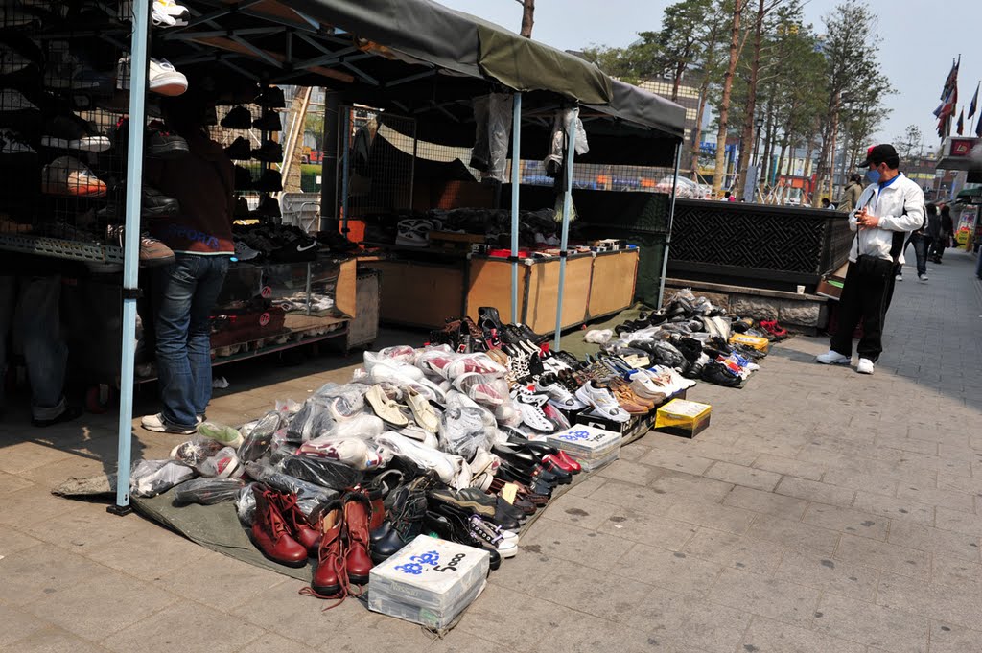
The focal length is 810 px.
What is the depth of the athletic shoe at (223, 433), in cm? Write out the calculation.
Edge pixels: (198, 425), (243, 441)
True size across the view ≈ 26.6 cm
Apparent size = √((243 − 198)² + (441 − 425)²) = 48 px
Depth = focal length × true size ÷ apparent size = 810 × 26.6 ÷ 48 = 448.9 cm
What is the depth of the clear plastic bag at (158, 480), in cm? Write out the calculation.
Edge pixels: (130, 477), (194, 476)
True size across the view ≈ 33.0 cm
Apparent size = √((194 − 130)² + (477 − 476)²) = 64 px
Depth = focal length × true size ÷ apparent size = 810 × 33.0 ÷ 64 = 417.7 cm
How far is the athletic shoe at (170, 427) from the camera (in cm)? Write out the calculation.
Edge pixels: (140, 421), (196, 426)
True size across the view ≈ 36.0 cm
Apparent size = √((196 − 140)² + (426 − 421)²) = 56 px
Depth = focal length × true size ÷ apparent size = 810 × 36.0 ÷ 56 = 520.7 cm
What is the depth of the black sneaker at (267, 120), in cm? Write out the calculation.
Edge pixels: (252, 123), (281, 123)
True size across the view ≈ 28.5 cm
Apparent size = 281 − 252 = 29 px
Depth = focal length × true size ÷ apparent size = 810 × 28.5 ÷ 29 = 796.0 cm
